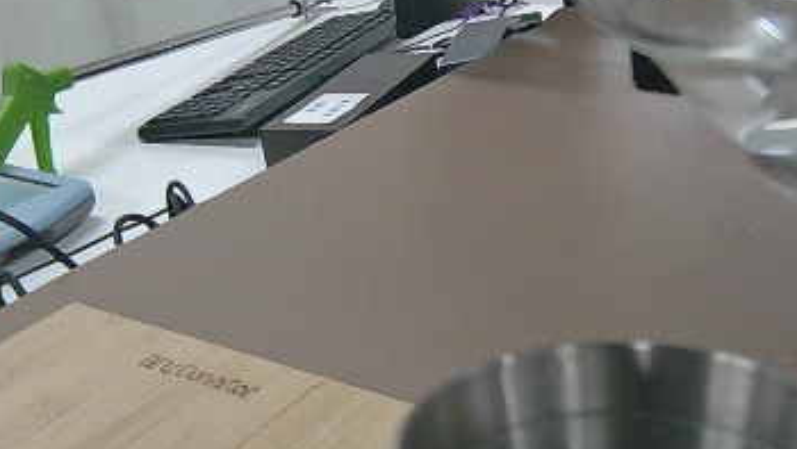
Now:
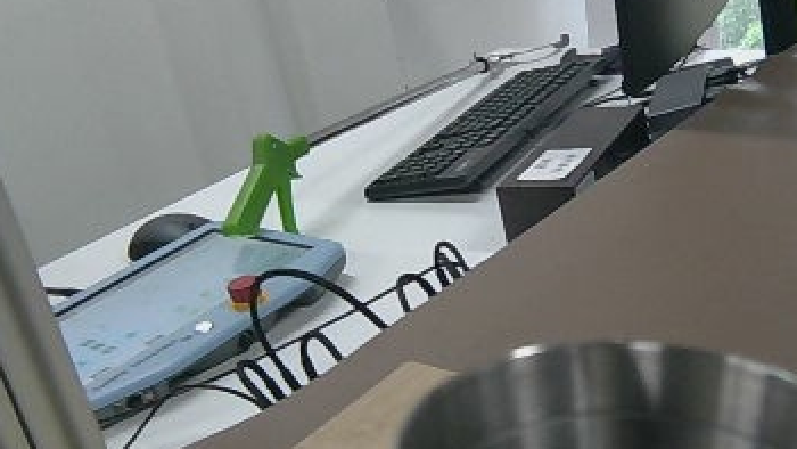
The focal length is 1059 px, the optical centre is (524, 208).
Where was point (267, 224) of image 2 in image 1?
[16, 160]
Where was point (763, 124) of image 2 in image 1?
[544, 75]
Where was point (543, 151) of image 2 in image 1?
[320, 95]
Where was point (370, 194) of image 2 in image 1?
[142, 135]
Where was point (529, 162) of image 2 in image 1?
[303, 106]
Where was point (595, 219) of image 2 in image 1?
[333, 164]
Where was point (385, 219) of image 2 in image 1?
[152, 161]
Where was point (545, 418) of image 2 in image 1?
moved
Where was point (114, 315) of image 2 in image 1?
out of view
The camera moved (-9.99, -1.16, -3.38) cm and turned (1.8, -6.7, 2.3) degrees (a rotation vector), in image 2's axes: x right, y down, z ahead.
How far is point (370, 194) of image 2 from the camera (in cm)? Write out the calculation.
Same point in image 1: (142, 135)
Lens distortion: small
Corrected for the turn = (142, 135) rotated by (-1.8, 6.7, -2.3) degrees = (275, 183)
Shift in x = 275 − 370 = -95 px
Pixels from centre = 275 − 524 = -249 px
Depth = (focal length × move right − pixels from centre × move ahead) / shift = (1059 × (-9.99) − (-249) × (-3.38)) / (-95) = (-10579.41 − 841.62) / (-95) = -11421.03 / (-95) = 120.2 cm
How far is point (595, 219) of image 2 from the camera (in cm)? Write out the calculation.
Same point in image 1: (333, 164)
Lens distortion: small
Corrected for the turn = (333, 164) rotated by (-1.8, 6.7, -2.3) degrees = (458, 203)
Shift in x = 458 − 595 = -137 px
Pixels from centre = 458 − 524 = -66 px
Depth = (focal length × move right − pixels from centre × move ahead) / shift = (1059 × (-9.99) − (-66) × (-3.38)) / (-137) = (-10579.41 − 223.08) / (-137) = -10802.49 / (-137) = 78.9 cm
